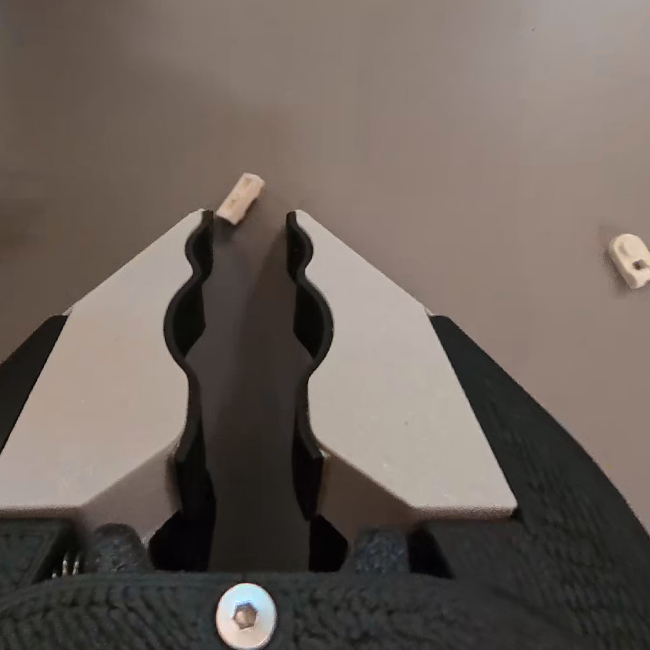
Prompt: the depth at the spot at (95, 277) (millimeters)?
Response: 150

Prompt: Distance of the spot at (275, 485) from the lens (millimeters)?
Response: 147

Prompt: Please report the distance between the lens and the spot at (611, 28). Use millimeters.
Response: 160

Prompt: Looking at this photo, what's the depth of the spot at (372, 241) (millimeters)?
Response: 153

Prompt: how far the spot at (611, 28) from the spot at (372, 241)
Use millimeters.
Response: 98

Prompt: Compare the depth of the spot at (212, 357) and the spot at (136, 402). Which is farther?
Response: spot at (212, 357)

